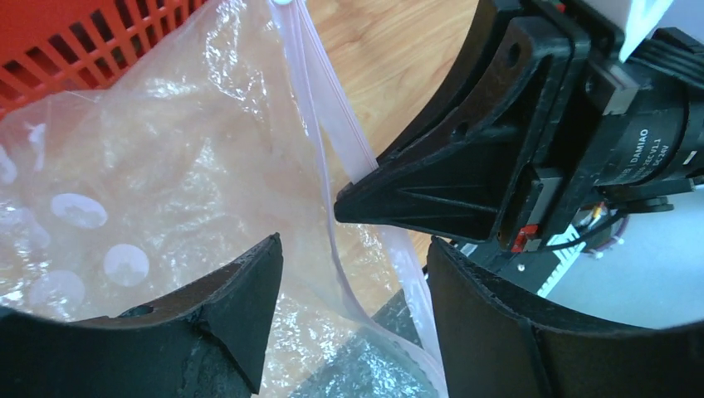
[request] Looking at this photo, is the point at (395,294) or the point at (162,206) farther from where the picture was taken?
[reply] The point at (395,294).
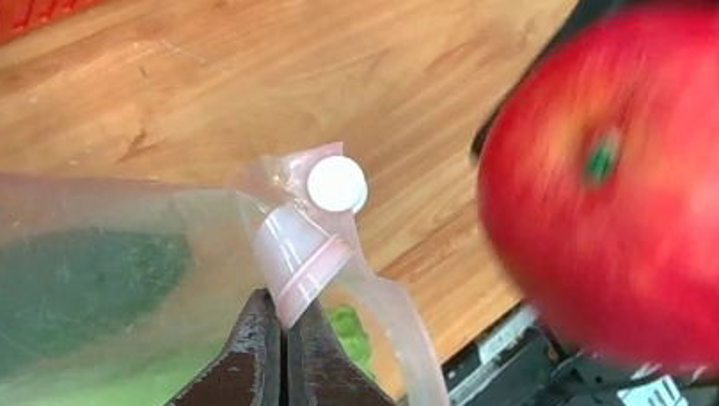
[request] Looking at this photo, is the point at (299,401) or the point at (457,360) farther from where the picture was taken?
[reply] The point at (457,360).
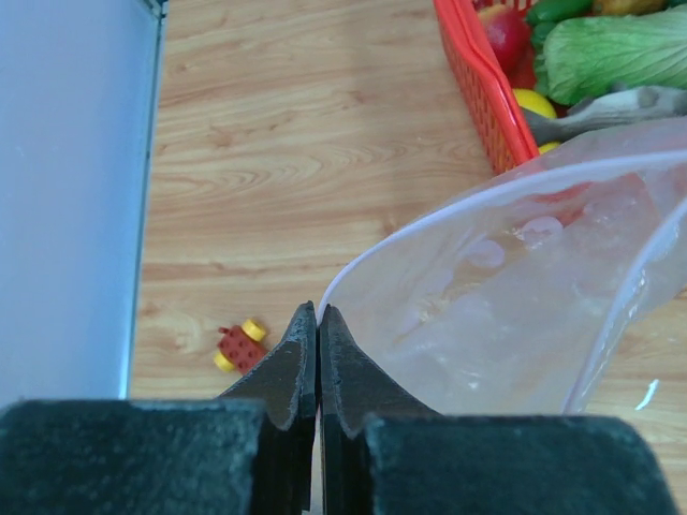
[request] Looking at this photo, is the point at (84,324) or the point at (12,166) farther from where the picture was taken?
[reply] The point at (84,324).
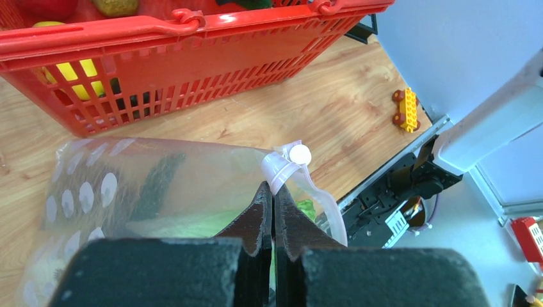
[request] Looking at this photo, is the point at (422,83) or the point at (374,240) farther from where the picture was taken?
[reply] The point at (422,83).
